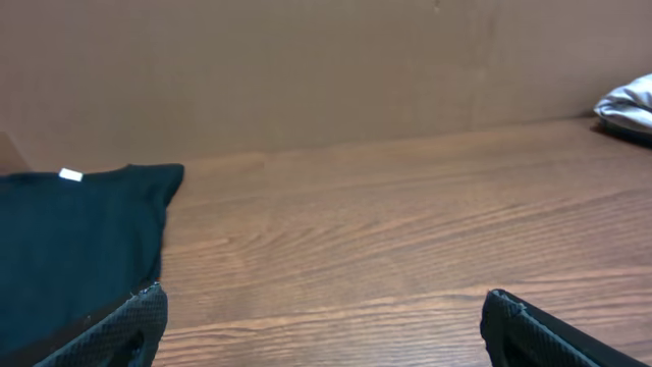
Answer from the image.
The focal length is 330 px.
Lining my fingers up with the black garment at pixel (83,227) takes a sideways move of 11.4in left.
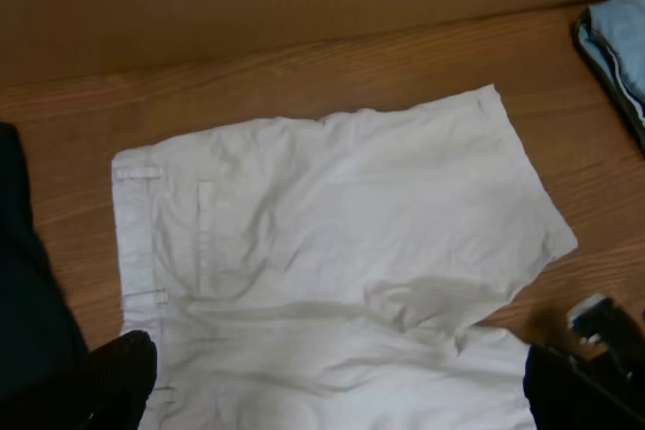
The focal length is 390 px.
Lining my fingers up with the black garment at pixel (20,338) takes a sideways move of 12.7in left.
